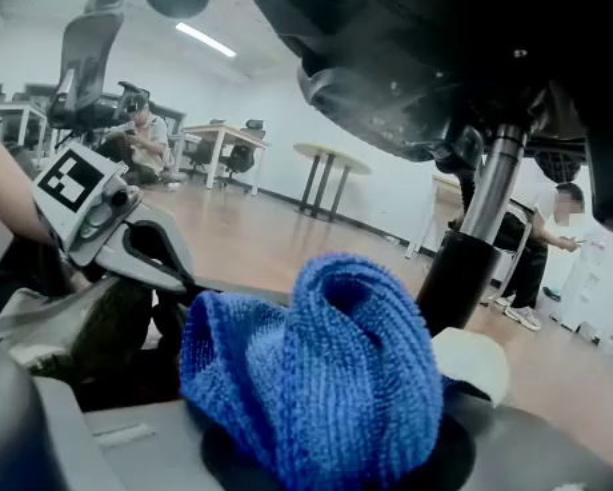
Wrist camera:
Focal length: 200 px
Operator: I want to know how far the central column at (x=480, y=236) is from the camera. Give it in cm. Answer in JSON.
Robot: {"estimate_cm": 11.6}
Operator: Depth comparison between the point at (x=335, y=96) and the point at (x=411, y=190): which is farther? Answer in JSON.
Robot: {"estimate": "point at (x=411, y=190)"}
Operator: How far from the camera would you say the point at (x=352, y=192) is (cm)? Answer in JSON.
Robot: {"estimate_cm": 273.4}
Operator: Compute the depth of the point at (x=475, y=158) in camera coordinates. Give it in cm. Answer in JSON.
Robot: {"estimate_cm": 14.9}
Operator: Depth to the point at (x=503, y=287), please. Give it in cm. Answer in JSON.
Robot: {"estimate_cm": 82.1}
